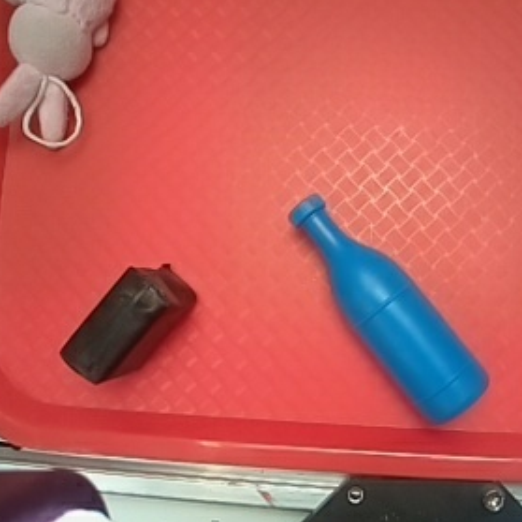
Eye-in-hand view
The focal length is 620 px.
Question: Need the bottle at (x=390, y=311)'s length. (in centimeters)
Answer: Somewhere around 11.8 centimeters.

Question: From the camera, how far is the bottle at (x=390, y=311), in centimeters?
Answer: 26.8 centimeters from the camera.

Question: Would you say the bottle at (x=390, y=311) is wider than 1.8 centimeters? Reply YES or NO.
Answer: YES

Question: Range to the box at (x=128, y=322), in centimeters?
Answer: Somewhere near 25.2 centimeters.

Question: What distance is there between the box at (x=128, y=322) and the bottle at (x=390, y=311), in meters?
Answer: I get 0.110 meters.

